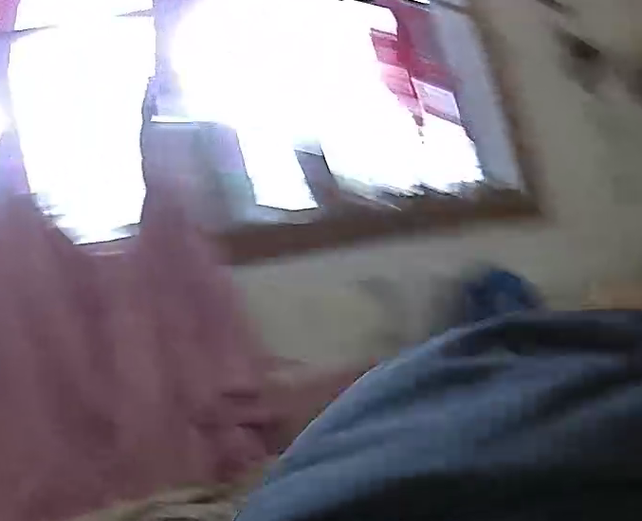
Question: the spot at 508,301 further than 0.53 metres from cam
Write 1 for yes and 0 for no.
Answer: 1

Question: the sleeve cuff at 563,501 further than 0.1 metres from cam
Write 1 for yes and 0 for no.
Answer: 0

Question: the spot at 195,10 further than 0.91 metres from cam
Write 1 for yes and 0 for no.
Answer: 1

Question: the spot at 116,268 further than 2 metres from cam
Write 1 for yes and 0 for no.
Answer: 0

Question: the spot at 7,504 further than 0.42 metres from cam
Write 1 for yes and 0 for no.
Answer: 1

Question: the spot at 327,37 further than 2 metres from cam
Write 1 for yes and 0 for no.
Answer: 0

